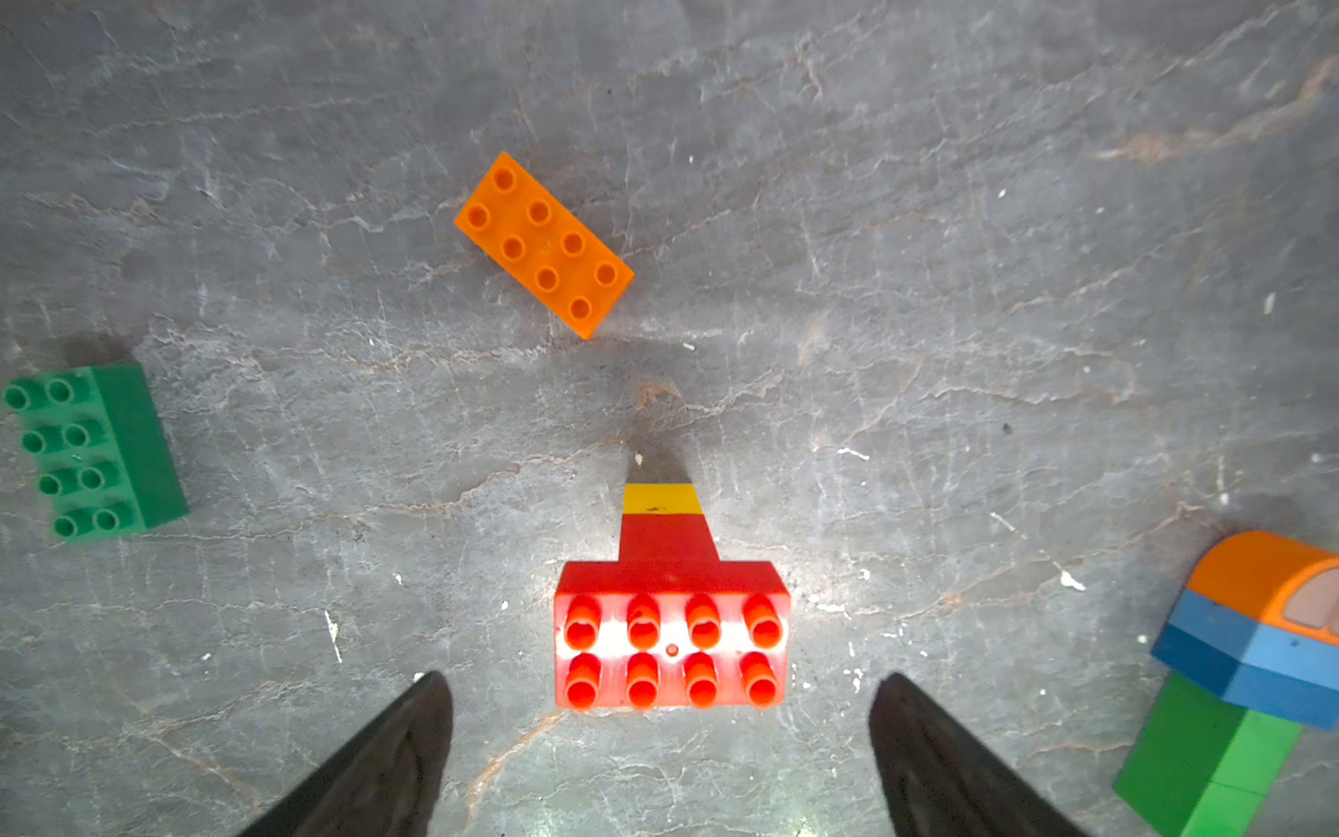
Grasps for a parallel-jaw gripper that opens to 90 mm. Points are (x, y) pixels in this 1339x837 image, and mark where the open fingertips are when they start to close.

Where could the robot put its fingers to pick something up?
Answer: [[511, 308], [593, 197]]

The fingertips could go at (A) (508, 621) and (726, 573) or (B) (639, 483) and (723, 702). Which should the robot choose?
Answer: B

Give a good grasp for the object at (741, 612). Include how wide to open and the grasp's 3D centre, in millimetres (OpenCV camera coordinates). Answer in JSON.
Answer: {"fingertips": [[534, 555], [796, 606]], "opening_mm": 86, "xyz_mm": [2, 47, 149]}

